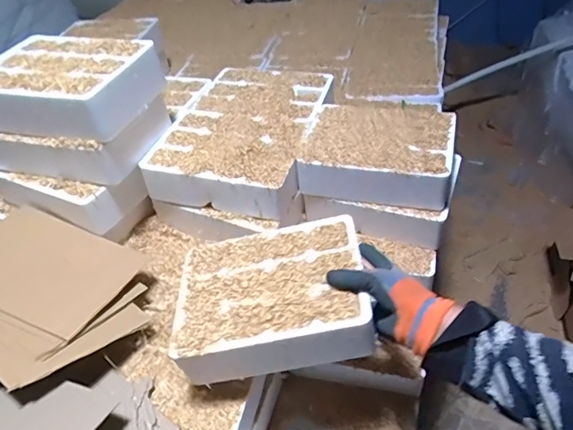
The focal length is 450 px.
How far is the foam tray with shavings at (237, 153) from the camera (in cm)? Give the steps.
Opposite edges: (150, 196), (333, 77)
True size ≈ 39.9 cm
Apparent size = √((333 − 150)² + (196 − 77)²) = 218 px
Distance = focal length × true size ÷ apparent size = 450 × 39.9 ÷ 218 = 82.4 cm
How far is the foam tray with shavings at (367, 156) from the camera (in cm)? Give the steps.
Opposite edges: (296, 159), (453, 159)
True size ≈ 26.6 cm
Apparent size = 453 − 296 = 157 px
Distance = focal length × true size ÷ apparent size = 450 × 26.6 ÷ 157 = 76.2 cm
